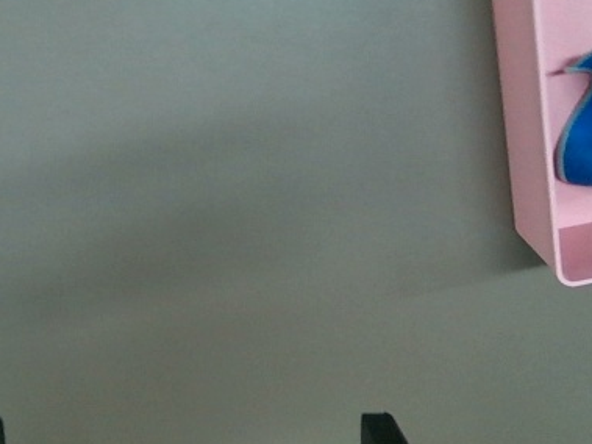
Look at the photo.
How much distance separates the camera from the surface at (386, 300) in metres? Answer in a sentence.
By my estimate, the surface at (386, 300) is 0.628 m from the camera.
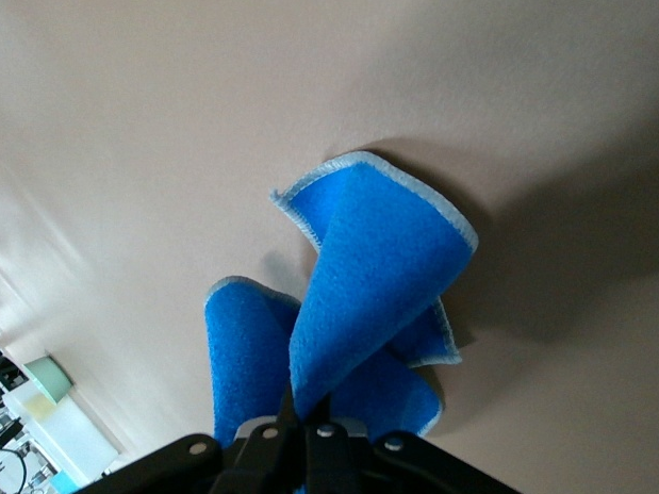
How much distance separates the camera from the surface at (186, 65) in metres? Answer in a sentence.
By my estimate, the surface at (186, 65) is 0.213 m from the camera.
